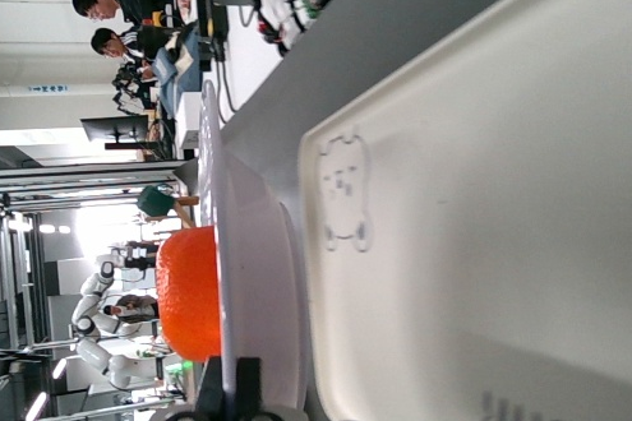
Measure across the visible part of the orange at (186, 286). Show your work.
Physical span: about 6.0 cm
Endpoints: (182, 229), (193, 360)
Span in pixels = sqrt((193 - 182)^2 + (360 - 229)^2) = 131 px
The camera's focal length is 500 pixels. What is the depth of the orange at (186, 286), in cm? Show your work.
Depth = focal length * physical span / span in pixels = 500 * 6.0 / 131 = 22.9 cm
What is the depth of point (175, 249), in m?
0.22
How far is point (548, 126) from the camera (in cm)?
19.9
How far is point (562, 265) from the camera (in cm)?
19.6
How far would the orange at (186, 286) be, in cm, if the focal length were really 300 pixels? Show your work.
Depth = focal length * physical span / span in pixels = 300 * 6.0 / 131 = 13.7 cm
